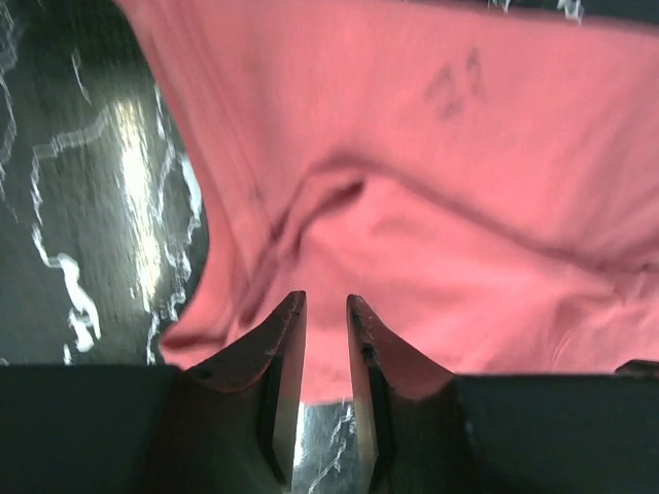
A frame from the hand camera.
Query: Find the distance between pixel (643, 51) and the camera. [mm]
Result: Somewhere near 186 millimetres.
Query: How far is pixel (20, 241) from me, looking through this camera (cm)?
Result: The camera is 17.1 centimetres from pixel (20, 241).
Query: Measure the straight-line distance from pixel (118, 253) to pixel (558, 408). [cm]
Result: Straight line: 19.0 centimetres.
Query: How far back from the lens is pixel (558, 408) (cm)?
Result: Around 3.2 centimetres.
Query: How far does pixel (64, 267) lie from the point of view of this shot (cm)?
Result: Around 18.0 centimetres.
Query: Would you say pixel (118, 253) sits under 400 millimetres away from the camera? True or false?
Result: true
